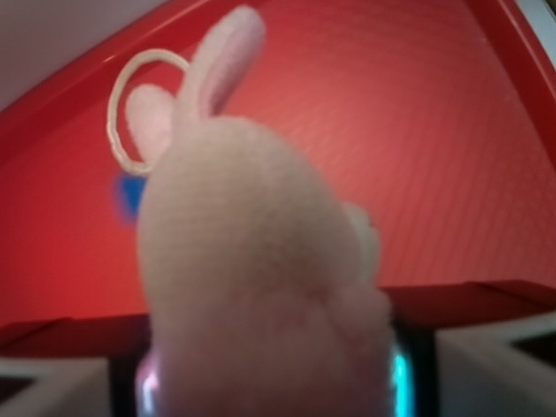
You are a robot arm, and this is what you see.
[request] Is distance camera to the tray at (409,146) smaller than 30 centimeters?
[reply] Yep
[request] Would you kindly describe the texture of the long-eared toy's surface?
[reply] Soft and fuzzy
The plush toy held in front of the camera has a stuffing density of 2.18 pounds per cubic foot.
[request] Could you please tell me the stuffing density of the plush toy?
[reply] The stuffing density of the plush toy is 2.18 pounds per cubic foot.
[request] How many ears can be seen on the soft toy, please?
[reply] Two ears
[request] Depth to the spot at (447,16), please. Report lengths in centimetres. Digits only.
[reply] 17.0
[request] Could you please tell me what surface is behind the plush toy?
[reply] A red tray
